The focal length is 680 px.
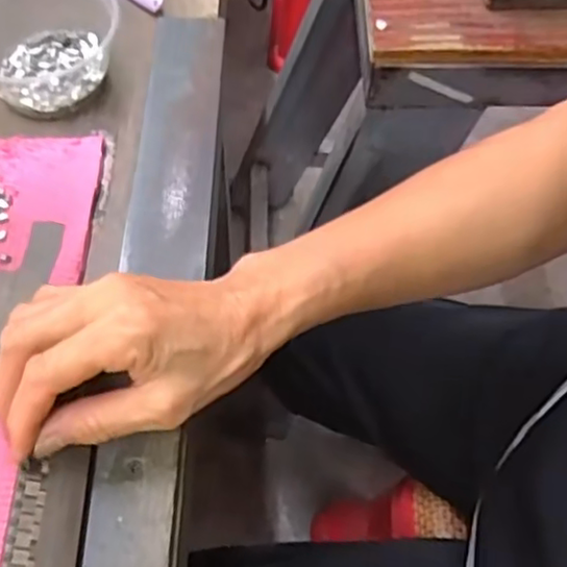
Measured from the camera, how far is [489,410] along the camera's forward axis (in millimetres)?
547

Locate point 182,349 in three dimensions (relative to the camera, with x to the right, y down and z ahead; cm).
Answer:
(-4.3, 2.8, 29.2)

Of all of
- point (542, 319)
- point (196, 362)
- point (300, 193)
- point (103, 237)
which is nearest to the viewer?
point (196, 362)

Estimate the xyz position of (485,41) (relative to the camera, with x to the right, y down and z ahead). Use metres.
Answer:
(0.157, -0.190, 0.539)

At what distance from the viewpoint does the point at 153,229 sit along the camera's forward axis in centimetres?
39.5

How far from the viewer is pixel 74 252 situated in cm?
37.8

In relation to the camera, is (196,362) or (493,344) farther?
(493,344)

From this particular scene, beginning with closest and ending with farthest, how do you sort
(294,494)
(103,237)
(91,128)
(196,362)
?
(196,362)
(103,237)
(91,128)
(294,494)

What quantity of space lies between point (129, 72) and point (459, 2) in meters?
0.282

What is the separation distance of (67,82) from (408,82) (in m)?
0.279

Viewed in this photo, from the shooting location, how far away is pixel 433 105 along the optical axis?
1.924 ft

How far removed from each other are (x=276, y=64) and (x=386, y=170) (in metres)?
0.944

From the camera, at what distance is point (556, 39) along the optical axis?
0.538 m

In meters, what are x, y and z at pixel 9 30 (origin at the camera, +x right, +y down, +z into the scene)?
(-0.188, -0.174, 0.446)

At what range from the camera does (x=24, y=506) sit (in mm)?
300

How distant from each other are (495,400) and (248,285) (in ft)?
0.955

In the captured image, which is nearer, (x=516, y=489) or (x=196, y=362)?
(x=196, y=362)

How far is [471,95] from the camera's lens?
57.6cm

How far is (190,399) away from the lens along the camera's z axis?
30.2cm

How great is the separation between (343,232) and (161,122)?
0.154 meters

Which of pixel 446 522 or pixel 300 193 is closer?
pixel 446 522

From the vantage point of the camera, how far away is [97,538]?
31.6 cm

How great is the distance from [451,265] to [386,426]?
266mm
